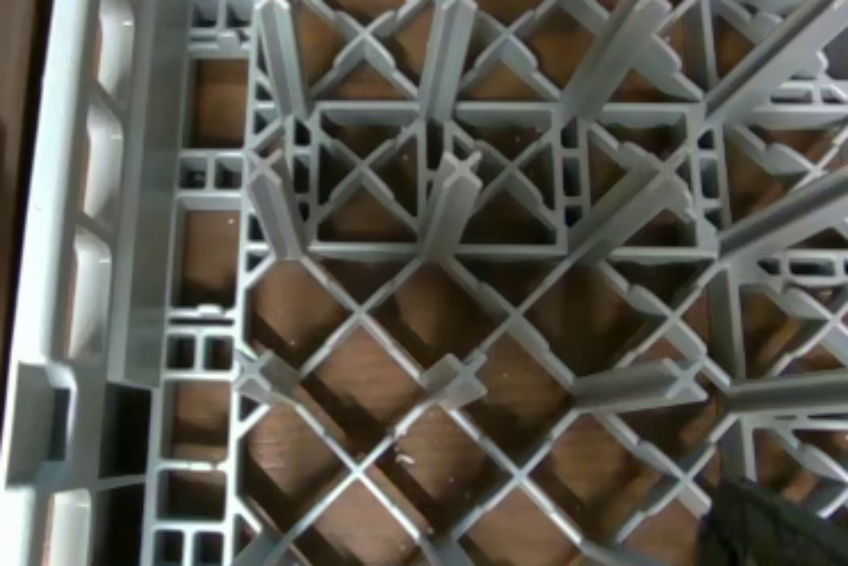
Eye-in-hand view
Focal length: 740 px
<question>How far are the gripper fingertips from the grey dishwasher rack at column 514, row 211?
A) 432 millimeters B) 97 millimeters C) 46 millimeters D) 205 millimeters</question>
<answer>D</answer>
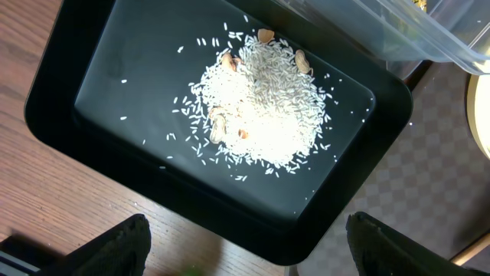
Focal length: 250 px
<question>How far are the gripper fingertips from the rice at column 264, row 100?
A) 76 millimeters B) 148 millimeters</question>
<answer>B</answer>
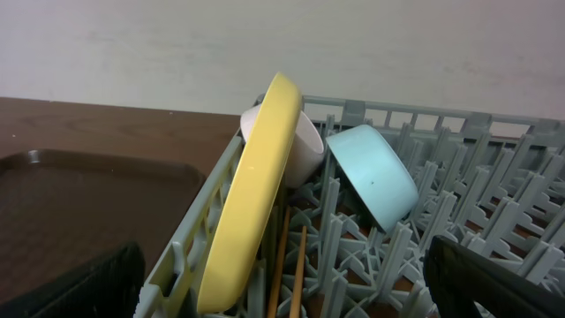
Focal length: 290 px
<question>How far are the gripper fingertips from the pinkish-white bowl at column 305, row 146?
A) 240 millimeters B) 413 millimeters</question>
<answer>A</answer>
